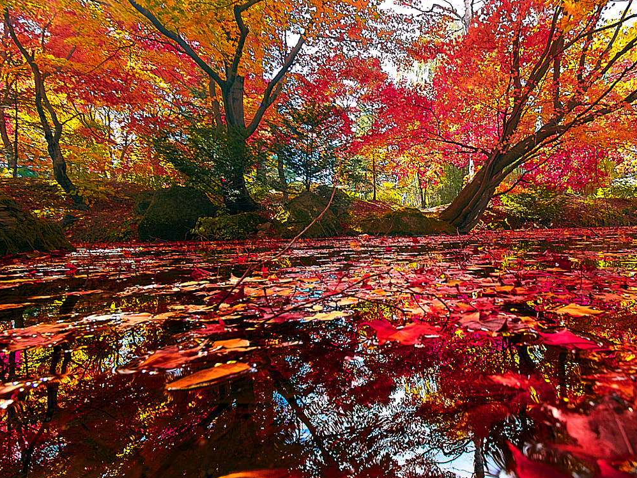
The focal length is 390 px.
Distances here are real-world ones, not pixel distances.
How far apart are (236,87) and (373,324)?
6664 millimetres

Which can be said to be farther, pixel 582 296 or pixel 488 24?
pixel 488 24

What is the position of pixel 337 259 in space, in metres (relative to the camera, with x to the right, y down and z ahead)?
(0.23, 0.16, 3.04)

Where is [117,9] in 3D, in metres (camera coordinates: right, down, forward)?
(-2.69, -3.46, 7.05)

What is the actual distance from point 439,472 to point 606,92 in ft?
18.1

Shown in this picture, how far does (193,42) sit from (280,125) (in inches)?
122

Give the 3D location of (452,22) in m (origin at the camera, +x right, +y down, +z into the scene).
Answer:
(3.65, -5.61, 9.44)

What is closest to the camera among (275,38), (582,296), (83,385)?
(83,385)

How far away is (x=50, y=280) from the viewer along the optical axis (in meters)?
2.74

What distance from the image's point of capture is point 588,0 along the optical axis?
10.7ft

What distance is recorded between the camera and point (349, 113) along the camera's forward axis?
7461 mm

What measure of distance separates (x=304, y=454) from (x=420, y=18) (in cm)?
937

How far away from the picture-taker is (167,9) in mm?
5970

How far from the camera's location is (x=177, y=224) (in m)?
6.45

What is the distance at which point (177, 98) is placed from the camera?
1040 centimetres

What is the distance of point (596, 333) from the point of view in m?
0.92

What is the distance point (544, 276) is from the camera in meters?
1.81

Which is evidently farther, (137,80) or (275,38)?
(137,80)

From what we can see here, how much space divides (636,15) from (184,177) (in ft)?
21.4

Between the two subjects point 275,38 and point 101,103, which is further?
point 101,103

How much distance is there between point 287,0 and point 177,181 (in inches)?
129

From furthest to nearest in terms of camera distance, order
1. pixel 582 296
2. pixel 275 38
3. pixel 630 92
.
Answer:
1. pixel 275 38
2. pixel 630 92
3. pixel 582 296

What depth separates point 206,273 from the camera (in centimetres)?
272
